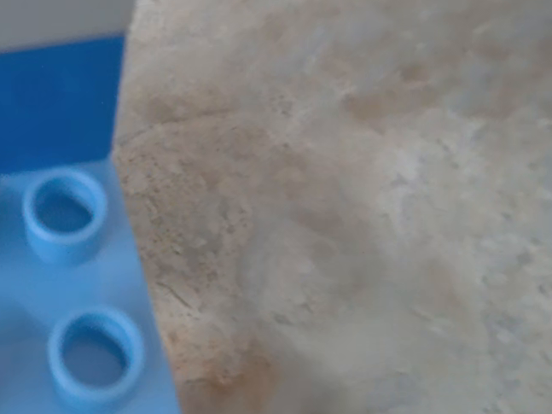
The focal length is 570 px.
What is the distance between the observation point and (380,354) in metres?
0.122

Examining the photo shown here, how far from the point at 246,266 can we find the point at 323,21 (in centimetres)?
5.9

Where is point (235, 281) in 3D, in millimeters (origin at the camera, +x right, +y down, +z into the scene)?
(-9, 15, 128)

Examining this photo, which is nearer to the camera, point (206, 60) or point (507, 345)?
point (507, 345)

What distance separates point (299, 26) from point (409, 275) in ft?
0.199

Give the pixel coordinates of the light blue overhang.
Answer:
[18, 320]

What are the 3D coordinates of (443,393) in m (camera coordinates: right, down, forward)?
(0.026, 0.031, 0.120)

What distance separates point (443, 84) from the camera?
0.144 metres

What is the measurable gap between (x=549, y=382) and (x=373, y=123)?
0.176ft

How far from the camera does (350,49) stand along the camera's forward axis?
0.487 feet

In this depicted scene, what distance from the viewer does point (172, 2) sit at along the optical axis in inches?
6.23

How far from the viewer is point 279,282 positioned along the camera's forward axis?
0.420 feet

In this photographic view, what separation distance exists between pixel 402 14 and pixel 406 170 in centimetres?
3.6

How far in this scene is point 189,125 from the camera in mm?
143

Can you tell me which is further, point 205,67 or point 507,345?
point 205,67

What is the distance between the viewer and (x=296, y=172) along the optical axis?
137 mm

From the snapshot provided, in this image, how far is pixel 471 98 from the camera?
142 millimetres
